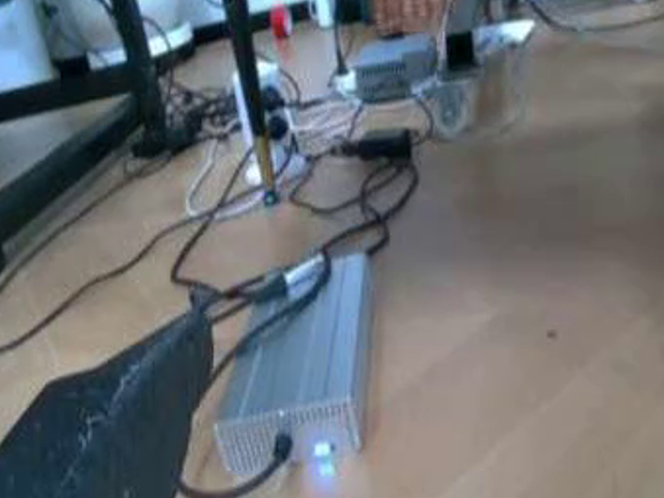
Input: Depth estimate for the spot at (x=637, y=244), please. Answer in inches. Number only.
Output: 29.3
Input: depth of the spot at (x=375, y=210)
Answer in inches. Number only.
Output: 39.5
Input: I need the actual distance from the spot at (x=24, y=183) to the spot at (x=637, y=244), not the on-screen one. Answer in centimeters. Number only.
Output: 117.6
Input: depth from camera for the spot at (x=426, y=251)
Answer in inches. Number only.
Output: 34.6
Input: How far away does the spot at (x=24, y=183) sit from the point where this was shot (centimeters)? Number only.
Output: 137.1
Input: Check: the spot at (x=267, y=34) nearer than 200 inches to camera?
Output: yes
